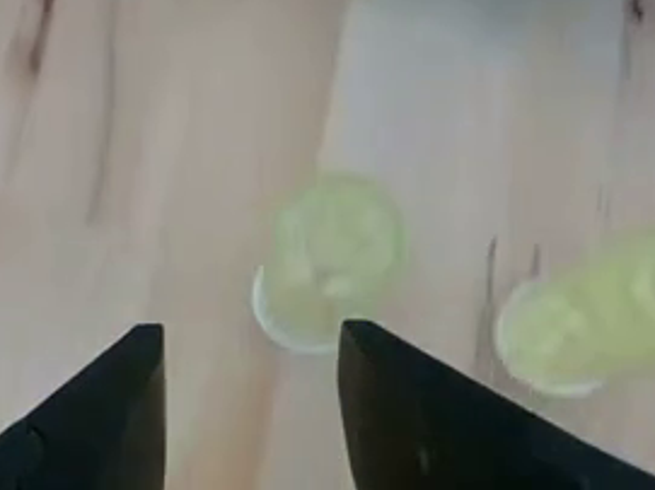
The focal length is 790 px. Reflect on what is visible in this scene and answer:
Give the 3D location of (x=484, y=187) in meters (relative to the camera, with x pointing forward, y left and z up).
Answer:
(0.202, -0.037, 0.014)

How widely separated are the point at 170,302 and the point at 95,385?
107mm

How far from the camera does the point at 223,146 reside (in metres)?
0.20

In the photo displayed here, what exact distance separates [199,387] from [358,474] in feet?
0.30

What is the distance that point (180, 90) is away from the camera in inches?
7.90

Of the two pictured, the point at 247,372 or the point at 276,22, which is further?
the point at 276,22

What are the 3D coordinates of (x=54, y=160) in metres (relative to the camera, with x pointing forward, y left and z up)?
(0.193, 0.070, 0.022)

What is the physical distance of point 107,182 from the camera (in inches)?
7.61

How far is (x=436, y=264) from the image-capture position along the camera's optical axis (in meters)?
0.20

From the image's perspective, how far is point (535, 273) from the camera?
198mm

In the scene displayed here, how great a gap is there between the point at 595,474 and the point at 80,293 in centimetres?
14.3

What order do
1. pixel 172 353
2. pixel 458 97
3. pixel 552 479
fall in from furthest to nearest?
pixel 458 97 > pixel 172 353 > pixel 552 479

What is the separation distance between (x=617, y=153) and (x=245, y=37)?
98 millimetres

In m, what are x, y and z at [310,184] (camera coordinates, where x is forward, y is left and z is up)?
(0.197, 0.005, 0.015)

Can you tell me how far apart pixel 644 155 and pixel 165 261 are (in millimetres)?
121

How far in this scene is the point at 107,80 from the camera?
200 mm

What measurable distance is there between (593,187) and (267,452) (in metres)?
0.10

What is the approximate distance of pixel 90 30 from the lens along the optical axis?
0.664 ft

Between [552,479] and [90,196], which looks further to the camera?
[90,196]

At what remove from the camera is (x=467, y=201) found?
0.20 metres

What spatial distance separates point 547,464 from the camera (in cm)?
7.1

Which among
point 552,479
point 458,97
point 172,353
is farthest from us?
point 458,97

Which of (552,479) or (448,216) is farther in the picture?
(448,216)
